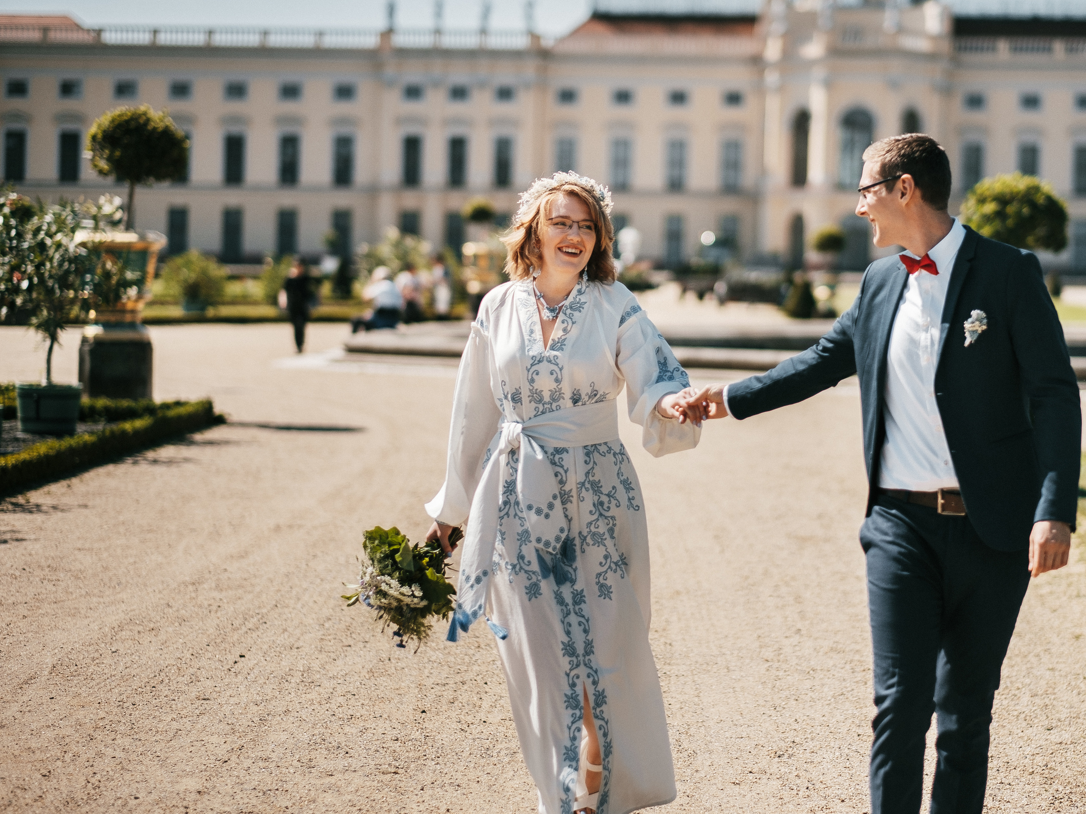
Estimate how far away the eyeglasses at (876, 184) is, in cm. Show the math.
Opposite edges: (856, 191), (901, 175)
True size: about 11.0 cm
Size in pixels = sqrt((901 - 856)^2 + (191 - 175)^2) = 48 px
Focal length: about 2950 px
Depth = focal length * true size / size in pixels = 2950 * 11.0 / 48 = 676.0 cm
